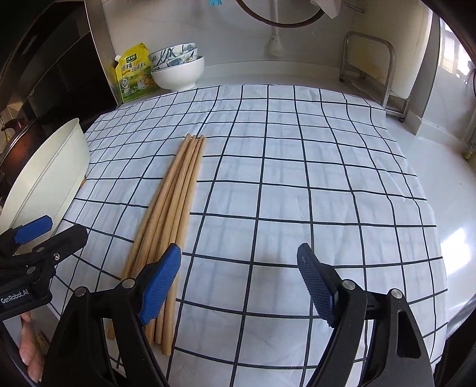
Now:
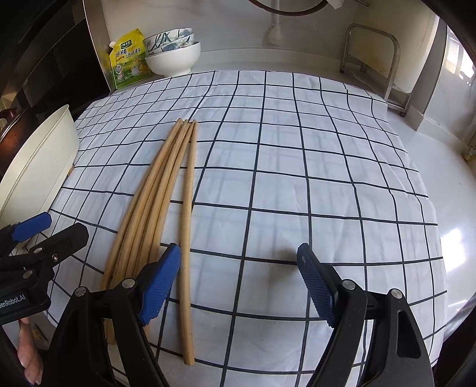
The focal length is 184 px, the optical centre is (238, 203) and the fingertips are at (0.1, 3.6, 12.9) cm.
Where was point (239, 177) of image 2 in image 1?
[245, 189]
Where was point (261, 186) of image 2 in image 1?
[266, 197]
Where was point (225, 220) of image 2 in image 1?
[234, 229]
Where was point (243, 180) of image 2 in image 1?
[250, 192]
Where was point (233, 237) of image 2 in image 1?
[242, 244]
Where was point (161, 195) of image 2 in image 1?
[175, 206]
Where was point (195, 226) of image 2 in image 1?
[207, 235]
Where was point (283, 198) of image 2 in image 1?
[287, 208]
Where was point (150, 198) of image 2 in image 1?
[165, 209]
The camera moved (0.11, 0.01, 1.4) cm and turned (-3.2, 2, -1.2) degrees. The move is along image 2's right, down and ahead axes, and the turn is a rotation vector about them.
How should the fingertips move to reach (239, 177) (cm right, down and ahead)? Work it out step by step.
Same point in image 1: (245, 189)
Lens distortion: small
Without the rotation = (245, 189) rotated by (3.2, -2, 1.2) degrees = (239, 179)
Disparity in y = 179 − 177 = 2 px, too small to triangulate
Depth by eye ≈ 15.8 cm
Right of the camera = (x − centre x) × depth ÷ focal length = (239 − 238) × 15.8 ÷ 184 = 0.1 cm
Down from the camera = (y − centre y) × depth ÷ focal length = (177 − 203) × 15.8 ÷ 184 = -2.2 cm
Offset = (right, down, depth) − fingertips = (0.1, -2.2, 15.8) − (0.1, 3.6, 12.9) = (0.0, -5.8, 2.9) cm
Would closing now pinch that exact spot? no
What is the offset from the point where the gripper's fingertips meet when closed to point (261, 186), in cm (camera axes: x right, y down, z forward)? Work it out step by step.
Same point in image 1: (266, 197)
Lens distortion: small
Without the rotation = (266, 197) rotated by (3.2, -2, 1.2) degrees = (260, 187)
Disparity in x = 260 − 261 = -1 px, too small to triangulate
Depth by eye ≈ 15.1 cm
Right of the camera = (x − centre x) × depth ÷ focal length = (261 − 238) × 15.1 ÷ 184 = 1.9 cm
Down from the camera = (y − centre y) × depth ÷ focal length = (186 − 203) × 15.1 ÷ 184 = -1.4 cm
Offset = (right, down, depth) − fingertips = (1.9, -1.4, 15.1) − (0.1, 3.6, 12.9) = (1.8, -5.0, 2.2) cm
Would closing now pinch that exact spot? no
